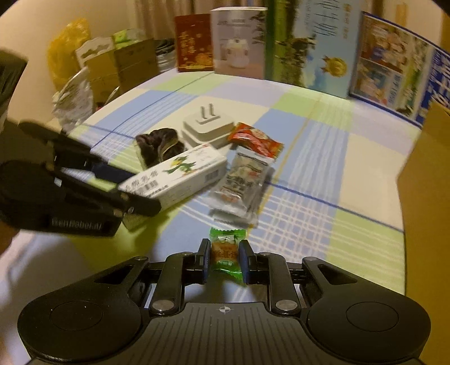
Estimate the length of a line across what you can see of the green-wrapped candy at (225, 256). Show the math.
Actual size: about 3.0 cm
Endpoints: (224, 272), (227, 230)
Size in pixels = sqrt((227 - 224)^2 + (272 - 230)^2) = 42 px
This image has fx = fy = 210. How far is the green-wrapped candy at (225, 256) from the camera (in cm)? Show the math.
Depth = focal length * actual size / size in pixels = 210 * 3.0 / 42 = 15.0 cm
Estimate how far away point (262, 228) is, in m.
0.190
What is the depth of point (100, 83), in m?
0.910
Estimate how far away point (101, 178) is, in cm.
17.9
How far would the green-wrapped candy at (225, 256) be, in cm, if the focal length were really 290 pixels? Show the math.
Depth = focal length * actual size / size in pixels = 290 * 3.0 / 42 = 20.7 cm
